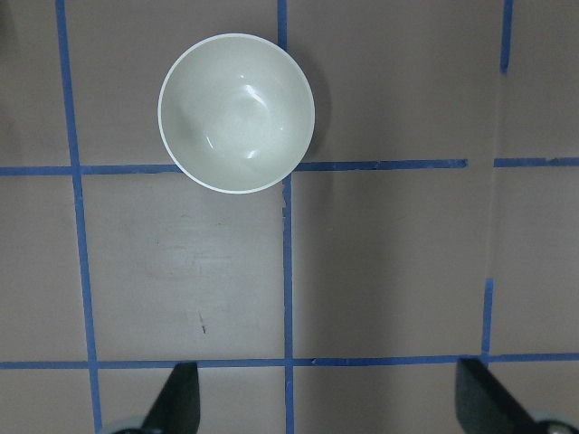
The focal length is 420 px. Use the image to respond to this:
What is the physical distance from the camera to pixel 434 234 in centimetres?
50.1

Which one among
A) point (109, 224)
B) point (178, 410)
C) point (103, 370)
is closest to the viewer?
point (178, 410)

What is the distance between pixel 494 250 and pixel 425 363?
16.6 cm

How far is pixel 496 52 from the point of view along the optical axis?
18.08 inches

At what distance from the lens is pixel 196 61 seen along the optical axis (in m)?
0.419

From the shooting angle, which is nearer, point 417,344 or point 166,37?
point 166,37

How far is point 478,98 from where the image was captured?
18.47 inches

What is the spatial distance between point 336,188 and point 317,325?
17.1 centimetres

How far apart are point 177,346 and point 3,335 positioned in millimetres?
220

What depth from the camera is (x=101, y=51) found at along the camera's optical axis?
0.464 metres

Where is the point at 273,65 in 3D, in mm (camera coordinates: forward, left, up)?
(435, 24, 155)

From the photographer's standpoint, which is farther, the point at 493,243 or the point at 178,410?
the point at 493,243

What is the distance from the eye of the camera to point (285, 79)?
17.30 inches

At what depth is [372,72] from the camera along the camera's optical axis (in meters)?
0.466

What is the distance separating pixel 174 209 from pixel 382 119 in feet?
0.858

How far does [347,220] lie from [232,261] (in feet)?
0.483

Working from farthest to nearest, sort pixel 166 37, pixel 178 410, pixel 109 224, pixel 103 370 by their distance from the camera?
pixel 103 370 → pixel 109 224 → pixel 166 37 → pixel 178 410

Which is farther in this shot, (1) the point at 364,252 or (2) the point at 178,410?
(1) the point at 364,252

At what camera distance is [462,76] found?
465 millimetres

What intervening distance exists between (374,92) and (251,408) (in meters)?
0.418

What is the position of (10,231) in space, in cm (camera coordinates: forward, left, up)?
(50.2, 34.2, -1.8)

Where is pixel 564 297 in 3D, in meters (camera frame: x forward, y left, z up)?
(0.515, -0.326, -0.099)

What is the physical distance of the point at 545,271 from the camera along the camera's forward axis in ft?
1.670
